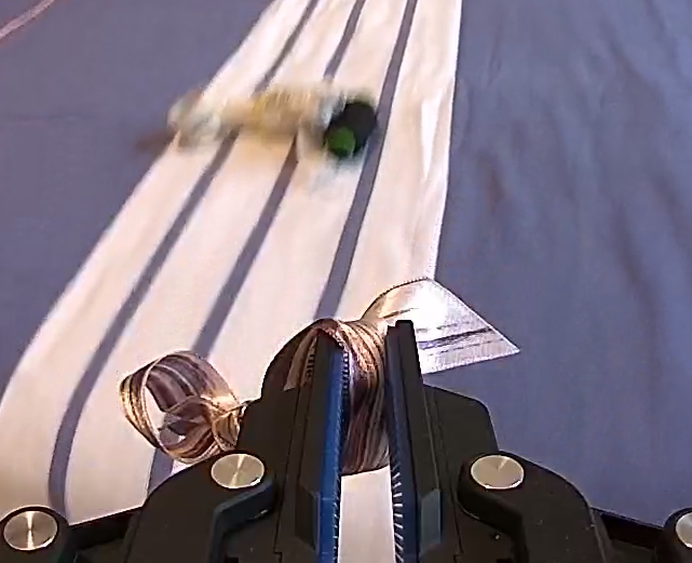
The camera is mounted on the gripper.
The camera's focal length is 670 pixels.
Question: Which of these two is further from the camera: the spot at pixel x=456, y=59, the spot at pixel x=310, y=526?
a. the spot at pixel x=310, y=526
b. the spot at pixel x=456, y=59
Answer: b

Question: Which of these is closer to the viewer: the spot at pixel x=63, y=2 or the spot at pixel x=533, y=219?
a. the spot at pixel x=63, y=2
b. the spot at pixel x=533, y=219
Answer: b

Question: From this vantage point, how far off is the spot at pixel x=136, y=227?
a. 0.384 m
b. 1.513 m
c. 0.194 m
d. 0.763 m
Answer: a

